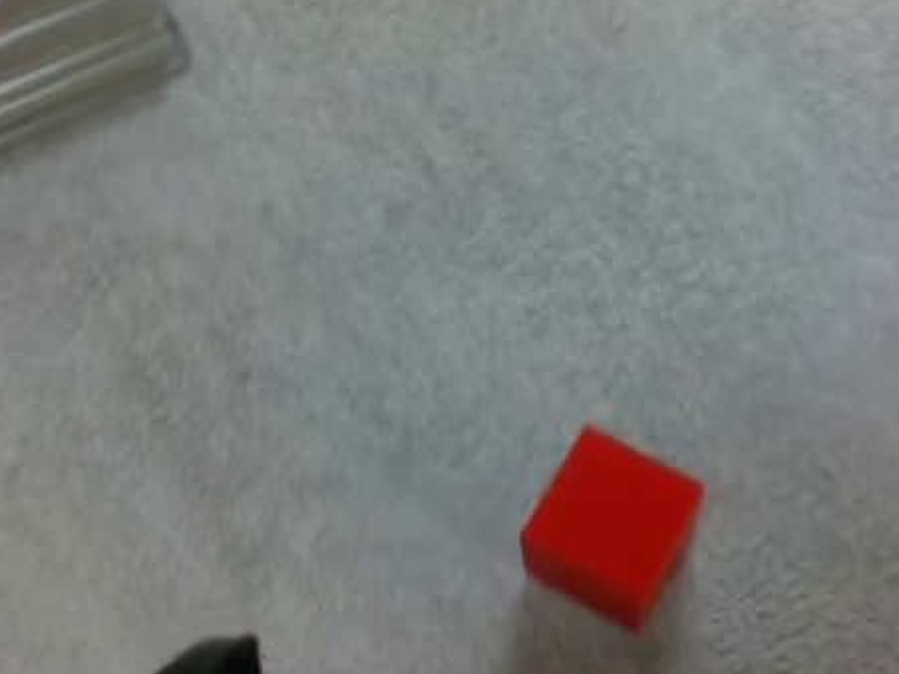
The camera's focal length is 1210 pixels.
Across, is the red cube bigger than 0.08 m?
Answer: No.
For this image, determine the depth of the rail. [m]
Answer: Estimated at 0.419 m.
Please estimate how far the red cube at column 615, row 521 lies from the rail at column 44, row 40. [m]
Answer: Looks like 0.270 m.
